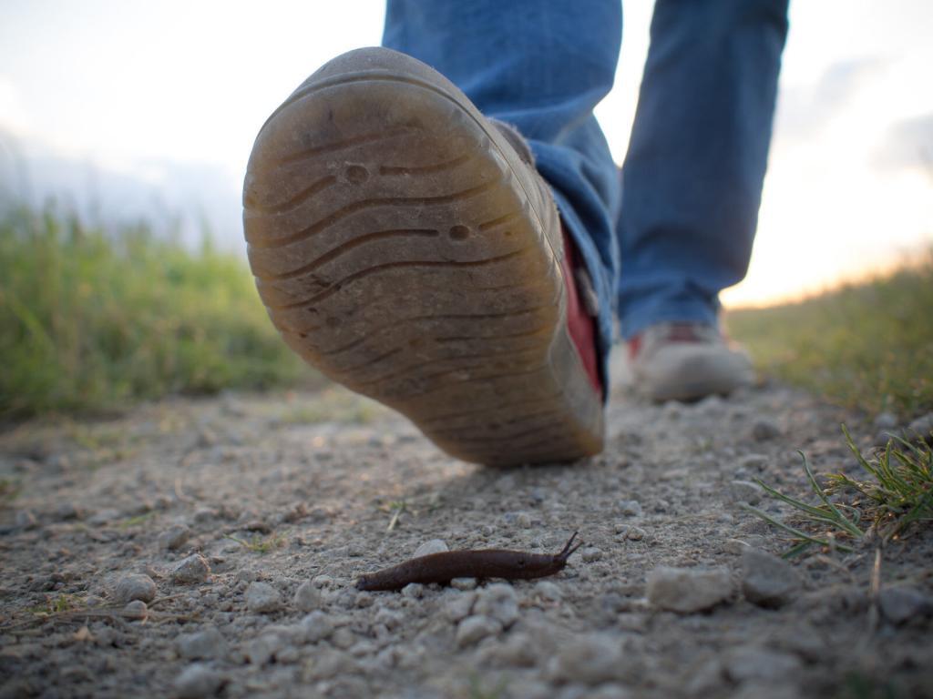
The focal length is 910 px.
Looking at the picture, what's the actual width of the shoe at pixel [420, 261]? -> Roughly 0.118 m.
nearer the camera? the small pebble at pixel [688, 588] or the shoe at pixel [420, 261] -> The small pebble.
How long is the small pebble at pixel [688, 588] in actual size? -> Roughly 0.027 m.
